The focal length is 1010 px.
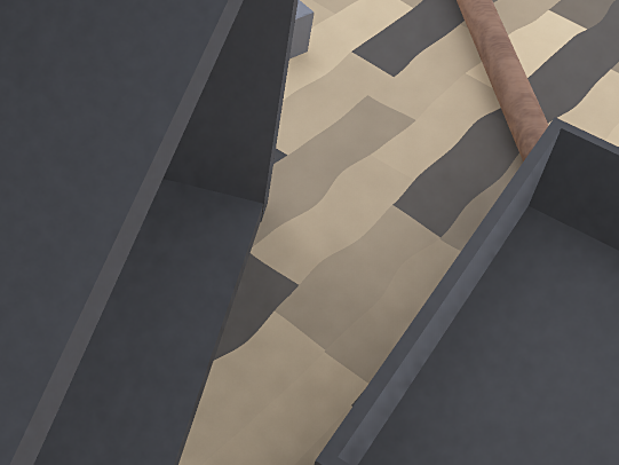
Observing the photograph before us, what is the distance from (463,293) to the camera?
0.564 meters

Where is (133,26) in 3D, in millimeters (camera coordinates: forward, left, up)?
(304, 53, 62)

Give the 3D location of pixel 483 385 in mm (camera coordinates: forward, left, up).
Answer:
(551, -95, -83)

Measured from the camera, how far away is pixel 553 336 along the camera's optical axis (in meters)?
0.581

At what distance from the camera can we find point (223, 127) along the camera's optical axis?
1.857ft

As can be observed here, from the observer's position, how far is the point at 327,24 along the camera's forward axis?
76.1 cm

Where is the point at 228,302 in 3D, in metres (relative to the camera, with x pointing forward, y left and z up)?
(0.548, 0.044, -0.038)

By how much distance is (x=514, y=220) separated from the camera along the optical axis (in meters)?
0.617

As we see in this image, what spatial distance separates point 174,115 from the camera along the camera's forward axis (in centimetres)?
28.0

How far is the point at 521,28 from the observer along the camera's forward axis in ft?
2.599

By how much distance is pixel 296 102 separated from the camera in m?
0.695

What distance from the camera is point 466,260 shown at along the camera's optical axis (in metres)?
0.520

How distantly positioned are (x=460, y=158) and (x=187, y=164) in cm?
19.4
